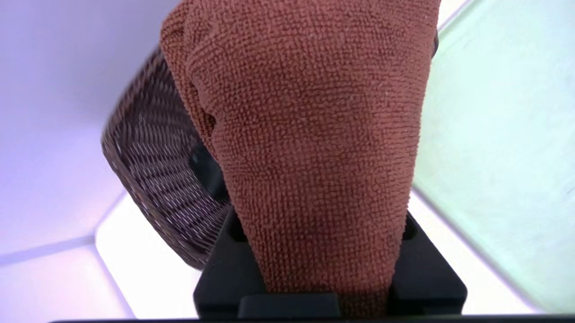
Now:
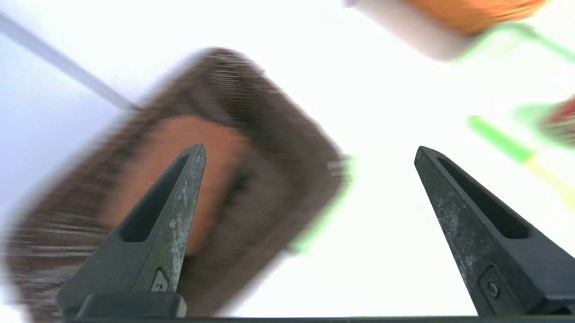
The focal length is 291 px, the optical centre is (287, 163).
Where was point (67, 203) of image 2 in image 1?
[160, 104]
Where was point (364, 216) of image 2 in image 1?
[460, 102]
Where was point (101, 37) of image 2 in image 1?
out of view
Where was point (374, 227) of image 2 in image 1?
[472, 114]
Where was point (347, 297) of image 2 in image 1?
[436, 188]
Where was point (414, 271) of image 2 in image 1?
[519, 161]
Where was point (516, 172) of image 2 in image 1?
out of view
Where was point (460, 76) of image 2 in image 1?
out of view
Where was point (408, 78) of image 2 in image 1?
out of view
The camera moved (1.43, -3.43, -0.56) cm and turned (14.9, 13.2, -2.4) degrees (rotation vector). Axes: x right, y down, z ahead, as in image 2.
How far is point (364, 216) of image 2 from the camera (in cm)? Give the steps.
In image 1: (460, 102)
Lens distortion: small
Without the rotation = (460, 102) rotated by (-14.9, -13.2, 2.4) degrees = (377, 186)
Parallax in y = 186 − 216 = -30 px
Pixels from centre = 186 − 163 = 23 px
Depth = (focal length × move down − pixels from centre × move ahead) ÷ parallax = (291 × (-3.43) − 23 × (-0.56)) ÷ (-30) = (-998.13 − (-12.88)) ÷ (-30) = -985.25 ÷ (-30) = 32.8 cm
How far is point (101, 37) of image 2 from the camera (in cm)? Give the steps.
In image 1: out of view, so can't triangulate
Depth by eye ≈ 46.9 cm
